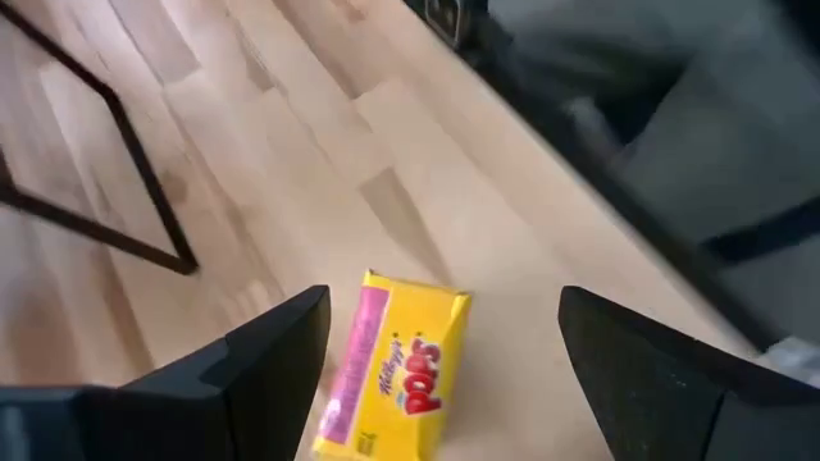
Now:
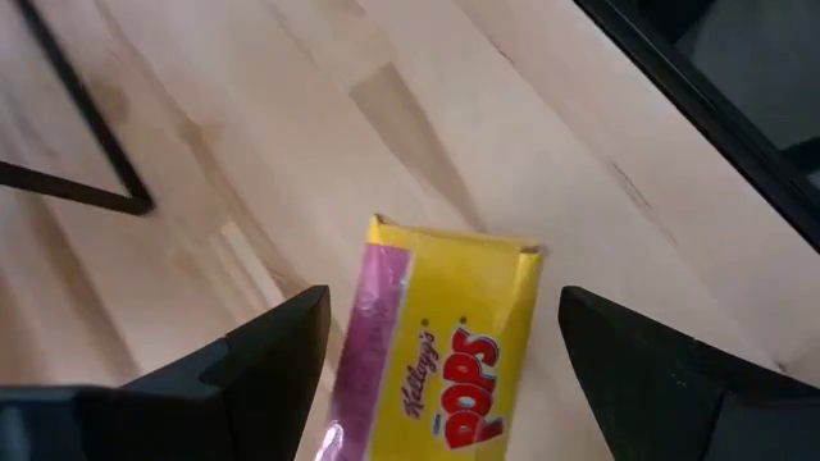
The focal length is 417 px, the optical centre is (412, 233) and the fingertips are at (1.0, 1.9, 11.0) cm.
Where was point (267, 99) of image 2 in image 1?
[294, 190]
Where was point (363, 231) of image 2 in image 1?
[359, 281]
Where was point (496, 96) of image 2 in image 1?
[469, 194]
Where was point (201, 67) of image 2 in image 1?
[247, 165]
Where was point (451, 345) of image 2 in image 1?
[411, 349]
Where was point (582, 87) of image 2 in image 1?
[537, 191]
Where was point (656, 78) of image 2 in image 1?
[597, 186]
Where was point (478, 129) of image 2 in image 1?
[454, 217]
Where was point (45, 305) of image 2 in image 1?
[97, 339]
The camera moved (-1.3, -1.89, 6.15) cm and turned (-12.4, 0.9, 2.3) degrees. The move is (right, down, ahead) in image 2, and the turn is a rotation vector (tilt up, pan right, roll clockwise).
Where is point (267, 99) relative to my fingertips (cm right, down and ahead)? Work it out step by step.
Match in image 1: (294, 190)
Lens distortion: small, but the parallax is too slight for a reliable depth
Depth by eye ~ 25.0 cm
Right of the camera = (x - centre x) * depth / focal length = (267 - 412) * 25.0 / 417 = -8.7 cm
Down from the camera = (y - centre y) * depth / focal length = (99 - 233) * 25.0 / 417 = -8.0 cm
From the fingertips = (right, down, depth) - fingertips = (-8.7, -8.0, 25.0) - (1.0, 1.9, 11.0) = (-9.7, -9.9, 14.0) cm
Between the fingers? no
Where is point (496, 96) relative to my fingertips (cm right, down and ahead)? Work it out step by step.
Match in image 1: (469, 194)
Lens distortion: small
Corrected for the turn = (469, 194) rotated by (12.4, -0.9, -2.3) degrees = (461, 97)
Parallax in x = 461 - 496 = -35 px
Pixels from centre = 461 - 412 = 49 px
Depth = (focal length * move right - pixels from centre * move ahead) / parallax = (417 * (-1.3) - 49 * 6.15) / (-35) = (-542.1 - 301.35) / (-35) = -843.45 / (-35) = 24.1 cm
Right of the camera = (x - centre x) * depth / focal length = (496 - 412) * 24.1 / 417 = 4.9 cm
Down from the camera = (y - centre y) * depth / focal length = (96 - 233) * 24.1 / 417 = -7.9 cm
From the fingertips = (right, down, depth) - fingertips = (4.9, -7.9, 24.1) - (1.0, 1.9, 11.0) = (3.9, -9.8, 13.1) cm
Between the fingers? no
